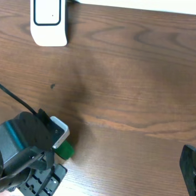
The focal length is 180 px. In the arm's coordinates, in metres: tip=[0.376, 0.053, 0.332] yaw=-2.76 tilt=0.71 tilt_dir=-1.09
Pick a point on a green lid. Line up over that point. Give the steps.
Green lid: at (63, 150)
Spot straight below the gripper: (101, 151)
Offset right in the image ≈ -0.078 m
Offset up in the image ≈ 0.003 m
Image right, in the arm's axes = (cos(yaw), sin(yaw)) = (cos(-2.76), sin(-2.76)) = (-0.928, -0.372)
Image up, in the arm's axes = (-sin(yaw), cos(yaw)) = (0.372, -0.928)
Move = offset right × image right + offset up × image up = -0.078 × (-0.928, -0.372) + 0.003 × (0.372, -0.928) = (0.074, 0.026) m
New position = tip + move = (0.376, 0.053) + (0.074, 0.026) = (0.450, 0.079) m
Distance to move = √(0.074² + 0.026²) = 0.078 m
Lined up before moving (within 0.02 m)? 0.078 ≥ 0.02, so no
